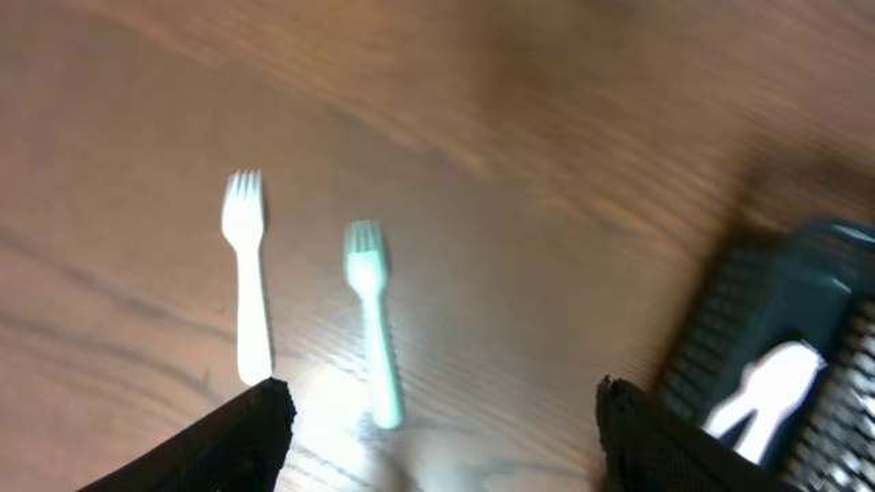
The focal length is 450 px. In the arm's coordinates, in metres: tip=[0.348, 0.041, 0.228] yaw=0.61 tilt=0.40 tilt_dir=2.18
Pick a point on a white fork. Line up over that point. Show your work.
White fork: pixel (365, 254)
Going straight down, the gripper lands at: (439, 273)
Gap right in the picture ≈ -0.054 m
Gap up in the picture ≈ 0.014 m
Picture right, in the arm's axes = (cos(yaw), sin(yaw)) = (cos(0.61), sin(0.61)) = (0.820, 0.573)
Picture up, in the arm's axes = (-sin(yaw), cos(yaw)) = (-0.573, 0.820)
Move = gap right · picture right + gap up · picture up = -0.054 · (0.820, 0.573) + 0.014 · (-0.573, 0.820) = (-0.052, -0.019) m
Goal = tip + move = (0.348, 0.041) + (-0.052, -0.019) = (0.296, 0.022) m
Distance to move = √((-0.052)² + (-0.019)²) = 0.055 m
Lined up already (within 0.02 m)? 0.055 ≥ 0.02, so no
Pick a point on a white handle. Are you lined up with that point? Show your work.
White handle: pixel (387, 412)
Going straight down, the gripper lands at: (439, 273)
Gap right in the picture ≈ -0.039 m
Gap up in the picture ≈ -0.108 m
Picture right, in the arm's axes = (cos(yaw), sin(yaw)) = (cos(0.61), sin(0.61)) = (0.820, 0.573)
Picture up, in the arm's axes = (-sin(yaw), cos(yaw)) = (-0.573, 0.820)
Move = gap right · picture right + gap up · picture up = -0.039 · (0.820, 0.573) + (-0.108) · (-0.573, 0.820) = (0.030, -0.111) m
Goal = tip + move = (0.348, 0.041) + (0.030, -0.111) = (0.378, -0.070) m
Distance to move = √(0.030² + (-0.111)²) = 0.115 m
Lined up (within 0.02 m)? 0.115 ≥ 0.02, so no
